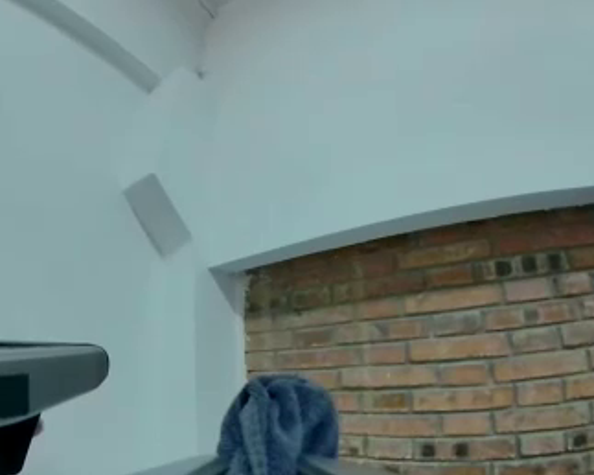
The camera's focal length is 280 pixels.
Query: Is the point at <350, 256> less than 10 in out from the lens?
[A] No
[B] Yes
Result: [A]
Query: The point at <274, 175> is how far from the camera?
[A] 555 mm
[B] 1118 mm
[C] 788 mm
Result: [C]
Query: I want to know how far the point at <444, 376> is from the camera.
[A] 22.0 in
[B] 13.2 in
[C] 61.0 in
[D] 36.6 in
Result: [A]
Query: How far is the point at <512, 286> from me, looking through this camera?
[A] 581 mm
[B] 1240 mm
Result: [A]
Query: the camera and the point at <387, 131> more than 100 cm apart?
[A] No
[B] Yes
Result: [A]
